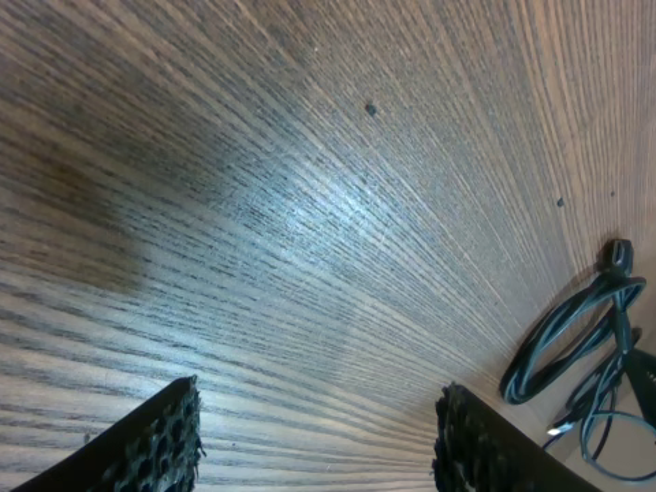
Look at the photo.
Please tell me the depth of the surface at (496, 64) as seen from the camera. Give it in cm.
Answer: about 12.3cm
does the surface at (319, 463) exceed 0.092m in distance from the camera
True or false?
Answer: true
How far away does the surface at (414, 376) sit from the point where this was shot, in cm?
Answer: about 21.0cm
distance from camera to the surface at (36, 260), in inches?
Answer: about 3.2in
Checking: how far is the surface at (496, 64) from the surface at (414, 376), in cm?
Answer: about 14.2cm
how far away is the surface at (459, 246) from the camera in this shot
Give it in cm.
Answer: about 16.7cm
